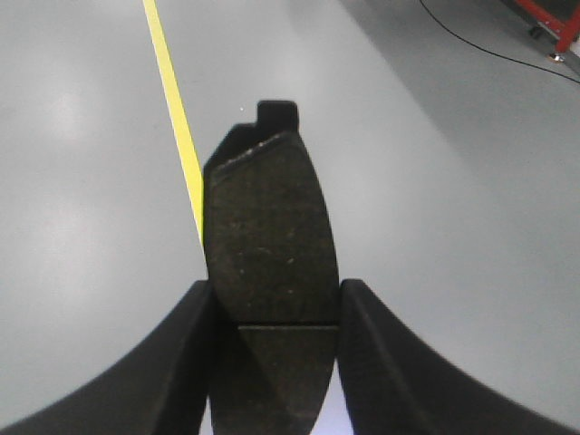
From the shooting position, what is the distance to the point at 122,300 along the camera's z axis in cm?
114.5

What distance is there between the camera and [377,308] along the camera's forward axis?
3.92 inches

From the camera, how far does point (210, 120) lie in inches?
63.02

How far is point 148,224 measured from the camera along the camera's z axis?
1.455m

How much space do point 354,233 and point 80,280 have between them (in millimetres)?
797

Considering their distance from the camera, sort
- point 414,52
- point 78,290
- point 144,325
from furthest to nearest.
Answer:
point 414,52, point 144,325, point 78,290

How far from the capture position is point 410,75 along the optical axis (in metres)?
1.993

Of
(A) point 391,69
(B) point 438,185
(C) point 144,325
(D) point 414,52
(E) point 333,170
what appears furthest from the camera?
(D) point 414,52

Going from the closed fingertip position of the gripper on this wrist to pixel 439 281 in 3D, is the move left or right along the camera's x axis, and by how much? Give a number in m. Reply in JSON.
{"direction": "right", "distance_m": 0.450}

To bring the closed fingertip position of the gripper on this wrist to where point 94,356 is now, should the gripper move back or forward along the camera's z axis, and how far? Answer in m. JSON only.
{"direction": "forward", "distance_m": 0.969}

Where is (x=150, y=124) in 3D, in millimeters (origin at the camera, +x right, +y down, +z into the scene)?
(-444, -257, 1543)

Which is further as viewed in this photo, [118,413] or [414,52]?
[414,52]

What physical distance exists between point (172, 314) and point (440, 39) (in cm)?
290.4

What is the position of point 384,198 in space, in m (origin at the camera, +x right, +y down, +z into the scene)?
(0.343, 0.000, 1.464)

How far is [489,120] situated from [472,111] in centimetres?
7.5

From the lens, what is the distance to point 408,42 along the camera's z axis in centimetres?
259.9

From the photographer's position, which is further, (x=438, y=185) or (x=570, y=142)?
(x=570, y=142)

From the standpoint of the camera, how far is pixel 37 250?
119.2 cm

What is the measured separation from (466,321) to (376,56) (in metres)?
1.250

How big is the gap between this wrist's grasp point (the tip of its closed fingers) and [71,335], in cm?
111.1

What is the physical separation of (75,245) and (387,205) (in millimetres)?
946

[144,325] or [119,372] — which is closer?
[119,372]

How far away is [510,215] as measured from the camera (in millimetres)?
1469

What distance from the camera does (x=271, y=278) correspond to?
4.72 inches

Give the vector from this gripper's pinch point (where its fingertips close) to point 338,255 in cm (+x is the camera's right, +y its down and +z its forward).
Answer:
(19.4, 15.7, 136.3)

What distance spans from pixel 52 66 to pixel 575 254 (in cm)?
205.9

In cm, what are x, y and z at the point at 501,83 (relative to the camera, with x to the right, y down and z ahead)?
(104.6, -54.5, 212.7)
